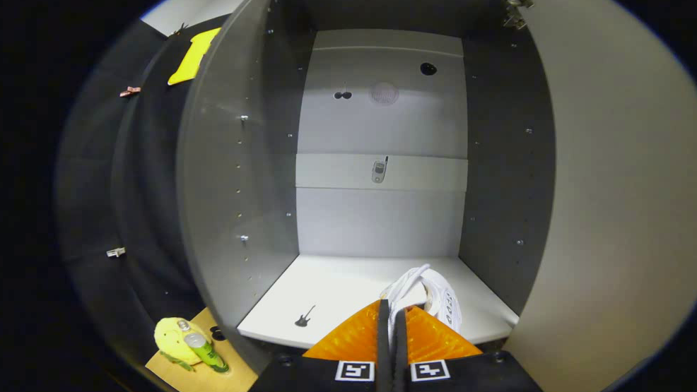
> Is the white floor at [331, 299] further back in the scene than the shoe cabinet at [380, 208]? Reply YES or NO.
NO
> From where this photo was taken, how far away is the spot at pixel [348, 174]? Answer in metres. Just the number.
0.426
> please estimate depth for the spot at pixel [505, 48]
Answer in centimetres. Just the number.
20.7
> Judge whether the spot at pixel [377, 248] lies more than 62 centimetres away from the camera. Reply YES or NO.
NO
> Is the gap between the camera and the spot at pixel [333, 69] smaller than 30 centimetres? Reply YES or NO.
NO
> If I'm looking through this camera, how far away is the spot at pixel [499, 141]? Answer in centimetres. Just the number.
27.4
